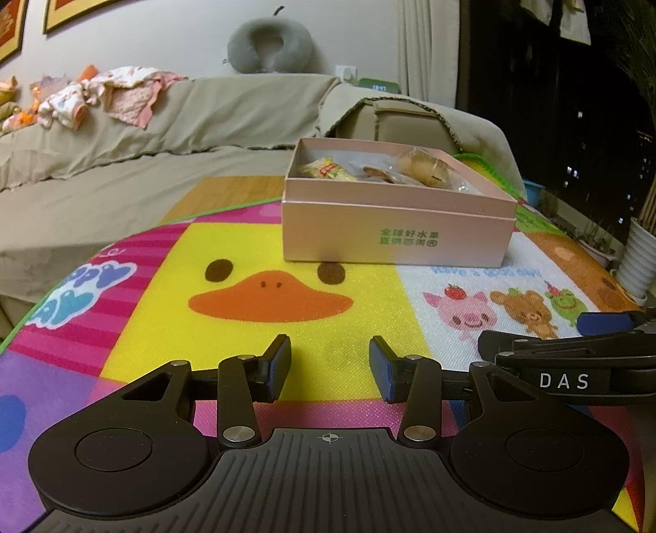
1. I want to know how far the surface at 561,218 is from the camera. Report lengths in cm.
Approx. 182.6 centimetres
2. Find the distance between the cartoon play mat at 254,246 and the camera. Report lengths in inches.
Approx. 10.3 inches
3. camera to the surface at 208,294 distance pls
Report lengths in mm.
Approx. 203 millimetres
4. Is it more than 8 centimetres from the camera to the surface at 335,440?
No
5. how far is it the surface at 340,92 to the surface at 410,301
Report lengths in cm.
Approx. 78.2 centimetres
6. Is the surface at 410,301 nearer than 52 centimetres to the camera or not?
Yes
